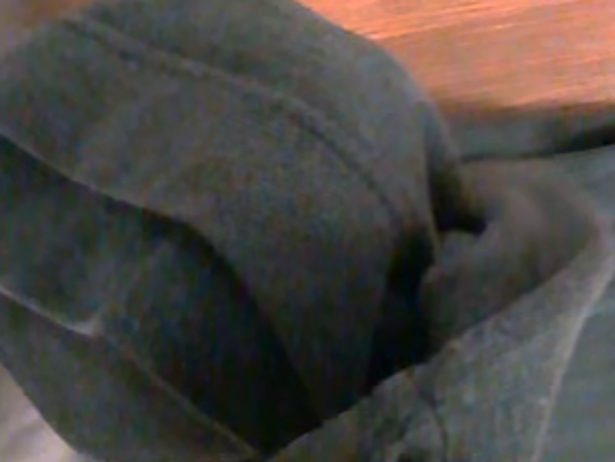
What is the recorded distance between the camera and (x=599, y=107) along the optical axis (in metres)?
0.272

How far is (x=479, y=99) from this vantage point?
0.272 metres

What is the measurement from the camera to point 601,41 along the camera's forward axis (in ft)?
0.889

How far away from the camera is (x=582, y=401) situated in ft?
0.902

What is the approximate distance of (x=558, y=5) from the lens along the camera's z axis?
271 millimetres

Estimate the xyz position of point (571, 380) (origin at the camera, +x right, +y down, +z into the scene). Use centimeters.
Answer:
(10.7, 6.1, 27.5)

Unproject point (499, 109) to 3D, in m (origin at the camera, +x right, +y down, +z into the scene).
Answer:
(0.077, -0.049, 0.272)

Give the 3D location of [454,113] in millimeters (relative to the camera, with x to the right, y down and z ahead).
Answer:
(59, -47, 272)

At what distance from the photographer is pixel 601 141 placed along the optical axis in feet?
0.893

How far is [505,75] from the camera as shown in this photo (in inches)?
10.69

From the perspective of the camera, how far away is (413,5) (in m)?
0.271

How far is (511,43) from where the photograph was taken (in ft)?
0.890
